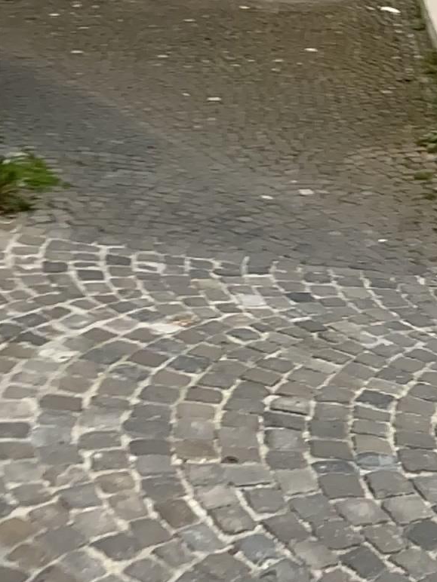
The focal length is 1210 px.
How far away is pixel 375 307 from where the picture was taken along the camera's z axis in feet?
13.0

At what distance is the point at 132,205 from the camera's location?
4.73 meters

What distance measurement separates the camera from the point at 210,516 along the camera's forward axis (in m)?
2.69

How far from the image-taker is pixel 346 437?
3.09 metres

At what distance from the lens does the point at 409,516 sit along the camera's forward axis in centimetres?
274

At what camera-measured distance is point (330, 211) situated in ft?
16.1

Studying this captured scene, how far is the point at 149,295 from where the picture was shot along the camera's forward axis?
153 inches
